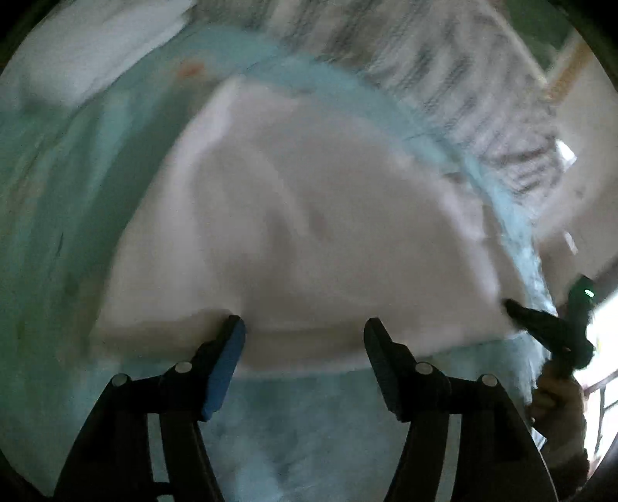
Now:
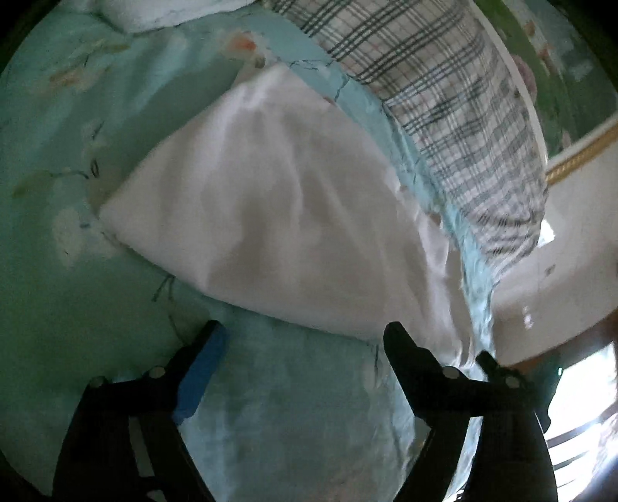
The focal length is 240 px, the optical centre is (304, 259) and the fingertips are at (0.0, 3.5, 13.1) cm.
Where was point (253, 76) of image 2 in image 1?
[207, 101]
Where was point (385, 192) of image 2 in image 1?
[395, 172]
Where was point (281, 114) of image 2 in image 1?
[250, 130]
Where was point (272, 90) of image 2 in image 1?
[232, 108]
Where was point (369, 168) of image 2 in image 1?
[368, 151]
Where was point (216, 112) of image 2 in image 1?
[177, 159]
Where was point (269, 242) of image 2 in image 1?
[277, 284]
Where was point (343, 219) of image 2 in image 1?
[356, 220]
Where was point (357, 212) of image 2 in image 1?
[370, 206]
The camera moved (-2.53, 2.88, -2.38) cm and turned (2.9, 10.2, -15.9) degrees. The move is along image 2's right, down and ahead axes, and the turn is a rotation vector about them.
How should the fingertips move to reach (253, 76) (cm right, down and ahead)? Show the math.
In image 1: (207, 101)
Lens distortion: significant, but it mostly cancels in the depth
Corrected for the turn = (207, 101) rotated by (-2.9, -10.2, 15.9) degrees = (207, 80)
Disparity in x = 207 − 253 = -46 px
Pixels from centre = 207 − 304 = -97 px
Depth = (focal length × move right − pixels from centre × move ahead) / disparity = (240 × (-2.53) − (-97) × (-2.38)) / (-46) = (-607.2 − 230.86) / (-46) = -838.06 / (-46) = 18.2 cm
Right of the camera ≈ -5.0 cm
Down from the camera ≈ -18.1 cm
Offset = (right, down, depth) − fingertips = (-5.0, -18.1, 18.2) − (0.0, 3.5, 13.1) = (-5.0, -21.6, 5.1) cm
Between the fingers? no
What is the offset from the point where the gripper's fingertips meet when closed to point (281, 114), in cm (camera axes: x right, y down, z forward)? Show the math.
In image 1: (250, 130)
Lens distortion: significant, but it mostly cancels in the depth
Corrected for the turn = (250, 130) rotated by (-2.9, -10.2, 15.9) degrees = (243, 124)
Disparity in x = 243 − 281 = -38 px
Pixels from centre = 243 − 304 = -61 px
Depth = (focal length × move right − pixels from centre × move ahead) / disparity = (240 × (-2.53) − (-61) × (-2.38)) / (-38) = (-607.2 − 145.18) / (-38) = -752.38 / (-38) = 19.8 cm
Right of the camera ≈ -2.1 cm
Down from the camera ≈ -13.8 cm
Offset = (right, down, depth) − fingertips = (-2.1, -13.8, 19.8) − (0.0, 3.5, 13.1) = (-2.1, -17.3, 6.7) cm
Between the fingers? no
